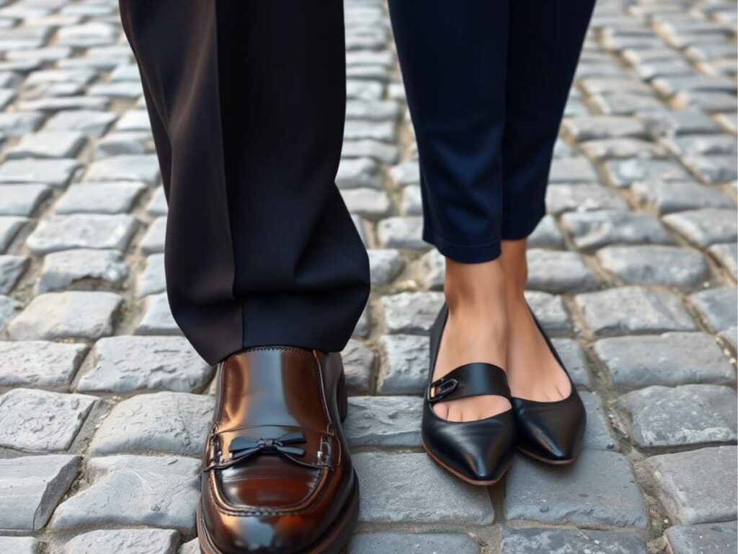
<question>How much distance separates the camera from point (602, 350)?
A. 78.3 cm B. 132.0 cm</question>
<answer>B</answer>
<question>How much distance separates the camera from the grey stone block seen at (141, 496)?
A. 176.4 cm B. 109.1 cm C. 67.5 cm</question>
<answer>B</answer>
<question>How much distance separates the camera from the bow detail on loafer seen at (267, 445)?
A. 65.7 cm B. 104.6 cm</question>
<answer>B</answer>
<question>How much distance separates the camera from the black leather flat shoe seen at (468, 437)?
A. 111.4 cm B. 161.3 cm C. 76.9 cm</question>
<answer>A</answer>
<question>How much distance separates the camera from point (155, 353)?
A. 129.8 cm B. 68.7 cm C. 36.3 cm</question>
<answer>A</answer>
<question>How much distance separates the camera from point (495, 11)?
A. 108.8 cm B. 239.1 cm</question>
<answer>A</answer>
